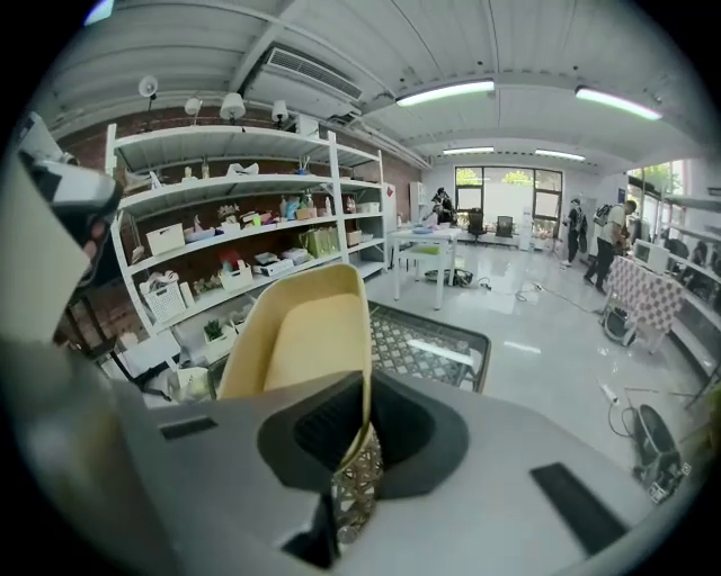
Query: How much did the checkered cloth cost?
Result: I can't tell its price from a photo.
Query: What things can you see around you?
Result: I can see a yellowish tray-like container, white shelves full of assorted items, tables, chairs, lamps, a checkered cloth and a few people.
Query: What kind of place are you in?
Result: I'm in a bright indoor room like a workshop or studio, with a shiny pale floor and a brick wall.
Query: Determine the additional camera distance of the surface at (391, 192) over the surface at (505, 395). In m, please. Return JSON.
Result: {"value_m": 1.92}
